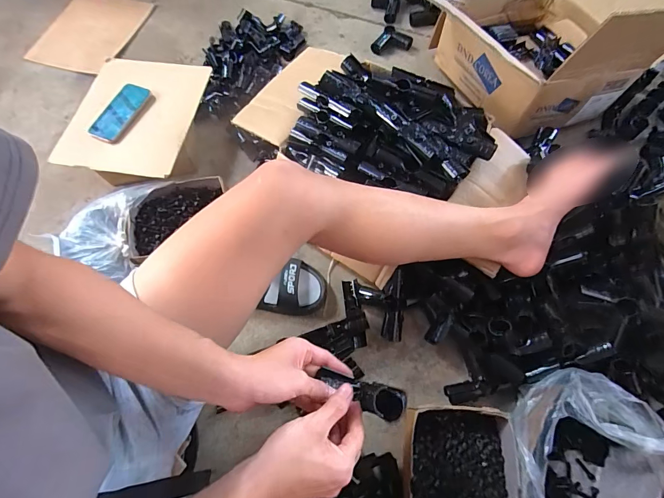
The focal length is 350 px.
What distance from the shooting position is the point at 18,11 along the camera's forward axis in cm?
114.8

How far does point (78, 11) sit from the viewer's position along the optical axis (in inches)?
42.76

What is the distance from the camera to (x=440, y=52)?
86.1cm

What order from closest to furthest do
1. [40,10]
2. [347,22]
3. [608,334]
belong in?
1. [608,334]
2. [347,22]
3. [40,10]

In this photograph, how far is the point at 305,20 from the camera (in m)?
1.070

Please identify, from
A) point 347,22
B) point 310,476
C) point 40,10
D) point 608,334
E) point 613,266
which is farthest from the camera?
point 40,10

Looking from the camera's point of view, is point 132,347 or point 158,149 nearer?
point 132,347

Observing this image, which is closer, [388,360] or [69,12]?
[388,360]

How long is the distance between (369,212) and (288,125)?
0.292 metres

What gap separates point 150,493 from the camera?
39.6cm

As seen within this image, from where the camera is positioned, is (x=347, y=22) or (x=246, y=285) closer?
(x=246, y=285)

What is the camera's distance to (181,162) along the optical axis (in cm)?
77.5

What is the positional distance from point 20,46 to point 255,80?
2.688 feet

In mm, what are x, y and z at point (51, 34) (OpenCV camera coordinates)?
(-817, -622, 1032)

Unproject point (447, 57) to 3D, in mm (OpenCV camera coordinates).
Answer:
(275, -456, 848)

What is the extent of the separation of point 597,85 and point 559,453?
2.207ft

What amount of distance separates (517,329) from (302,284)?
0.382 metres

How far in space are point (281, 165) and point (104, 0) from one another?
110.7cm

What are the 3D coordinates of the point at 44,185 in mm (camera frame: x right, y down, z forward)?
(-659, -145, 813)

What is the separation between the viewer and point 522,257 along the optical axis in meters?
0.567

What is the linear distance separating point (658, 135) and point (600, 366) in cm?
56.6

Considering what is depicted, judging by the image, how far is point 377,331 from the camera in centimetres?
67.5

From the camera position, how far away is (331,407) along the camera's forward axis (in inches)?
15.14
